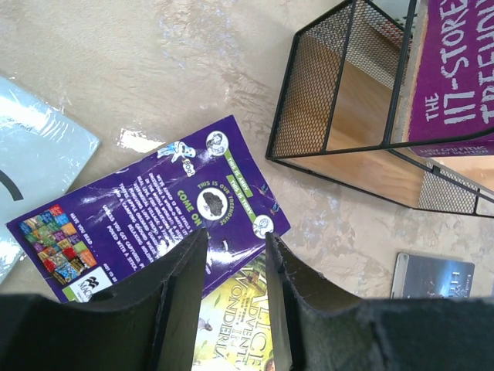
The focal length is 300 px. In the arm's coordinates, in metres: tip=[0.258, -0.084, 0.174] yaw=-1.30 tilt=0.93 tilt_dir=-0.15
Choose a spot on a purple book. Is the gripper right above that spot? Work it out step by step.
Purple book: pixel (91, 237)
Spot straight below the gripper: (172, 214)
Error right in the picture ≈ -0.061 m
Error up in the picture ≈ -0.014 m
Picture right, in the arm's axes = (cos(yaw), sin(yaw)) = (cos(-1.30), sin(-1.30)) = (0.267, -0.964)
Picture up, in the arm's axes = (-sin(yaw), cos(yaw)) = (0.964, 0.267)
Move = error right * picture right + error up * picture up = -0.061 * (0.267, -0.964) + (-0.014) * (0.964, 0.267) = (-0.030, 0.055) m
New position = tip + move = (0.258, -0.084) + (-0.030, 0.055) = (0.228, -0.029) m
Length of the move = sqrt((-0.030)^2 + 0.055^2) = 0.063 m
Lined up (within 0.02 m)? 0.063 >= 0.02, so no
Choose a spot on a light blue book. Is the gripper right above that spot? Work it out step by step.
Light blue book: pixel (45, 148)
Spot straight below the gripper: (172, 214)
Error right in the picture ≈ -0.091 m
Error up in the picture ≈ 0.052 m
Picture right, in the arm's axes = (cos(yaw), sin(yaw)) = (cos(-1.30), sin(-1.30)) = (0.267, -0.964)
Picture up, in the arm's axes = (-sin(yaw), cos(yaw)) = (0.964, 0.267)
Move = error right * picture right + error up * picture up = -0.091 * (0.267, -0.964) + 0.052 * (0.964, 0.267) = (0.026, 0.102) m
New position = tip + move = (0.258, -0.084) + (0.026, 0.102) = (0.284, 0.018) m
Length of the move = sqrt(0.026^2 + 0.102^2) = 0.105 m
Lined up (within 0.02 m)? 0.105 >= 0.02, so no
